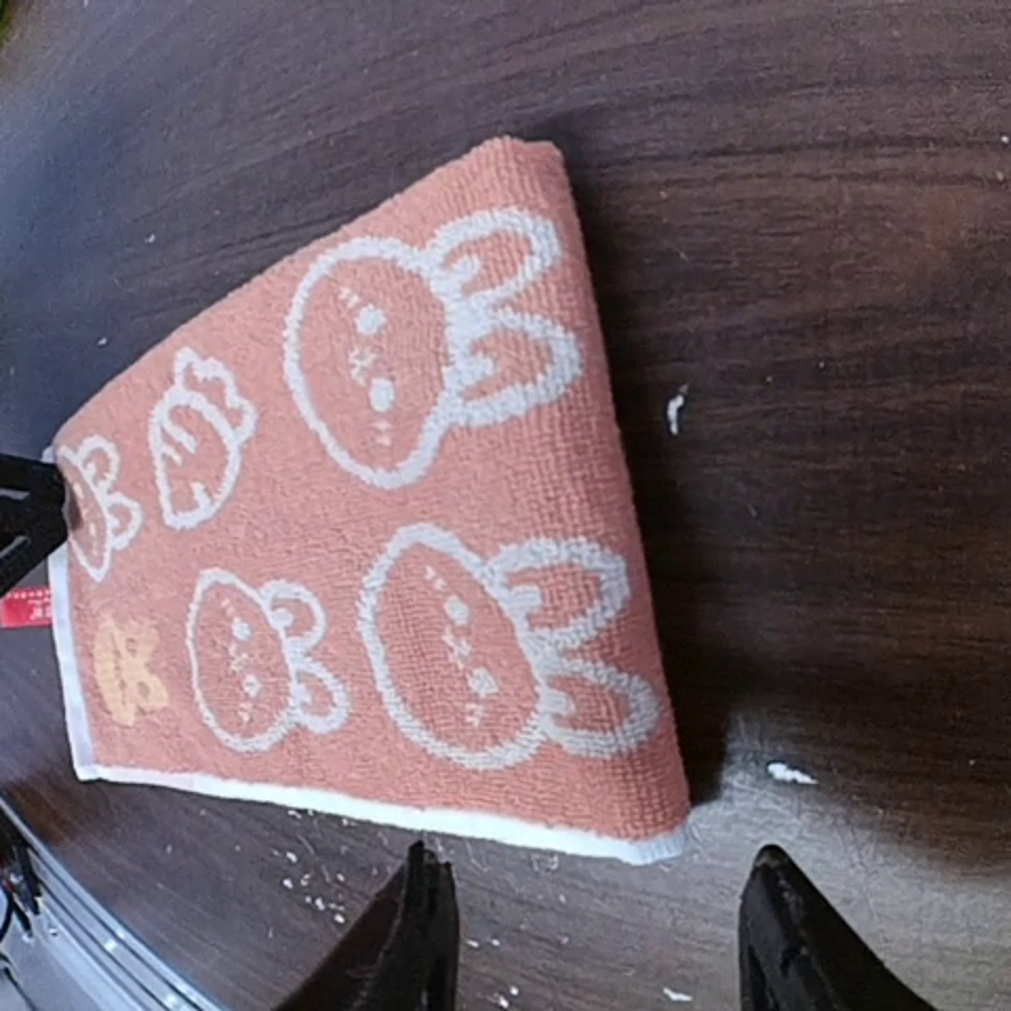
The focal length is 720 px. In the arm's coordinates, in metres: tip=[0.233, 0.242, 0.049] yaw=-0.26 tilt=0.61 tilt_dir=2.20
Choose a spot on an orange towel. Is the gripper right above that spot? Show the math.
Orange towel: at (350, 580)
Going straight down, the gripper lands at: (643, 835)
Error right in the picture ≈ -0.059 m
Error up in the picture ≈ 0.039 m
Picture right, in the arm's axes = (cos(yaw), sin(yaw)) = (cos(-0.26), sin(-0.26)) = (0.966, -0.257)
Picture up, in the arm's axes = (-sin(yaw), cos(yaw)) = (0.257, 0.966)
Move = error right * picture right + error up * picture up = -0.059 * (0.966, -0.257) + 0.039 * (0.257, 0.966) = (-0.047, 0.053) m
Target = tip + move = (0.233, 0.242) + (-0.047, 0.053) = (0.186, 0.295) m
Length of the move = sqrt((-0.047)^2 + 0.053^2) = 0.071 m
Lined up (within 0.02 m)? 0.071 >= 0.02, so no
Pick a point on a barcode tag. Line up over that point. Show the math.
Barcode tag: at (28, 609)
Going straight down, the gripper lands at: (643, 835)
Error right in the picture ≈ -0.265 m
Error up in the picture ≈ 0.010 m
Picture right, in the arm's axes = (cos(yaw), sin(yaw)) = (cos(-0.26), sin(-0.26)) = (0.966, -0.257)
Picture up, in the arm's axes = (-sin(yaw), cos(yaw)) = (0.257, 0.966)
Move = error right * picture right + error up * picture up = -0.265 * (0.966, -0.257) + 0.010 * (0.257, 0.966) = (-0.253, 0.078) m
Target = tip + move = (0.233, 0.242) + (-0.253, 0.078) = (-0.020, 0.320) m
Length of the move = sqrt((-0.253)^2 + 0.078^2) = 0.265 m
Lined up to begin with (within 0.02 m)? 0.265 >= 0.02, so no
